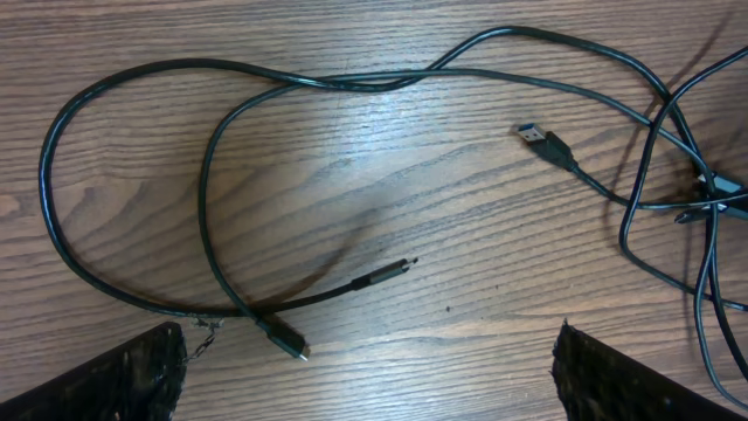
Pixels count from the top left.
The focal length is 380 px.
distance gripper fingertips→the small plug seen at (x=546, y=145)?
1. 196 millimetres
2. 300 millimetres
1
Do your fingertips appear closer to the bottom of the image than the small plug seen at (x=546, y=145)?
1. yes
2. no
1
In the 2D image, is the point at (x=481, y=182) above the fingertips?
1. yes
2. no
1
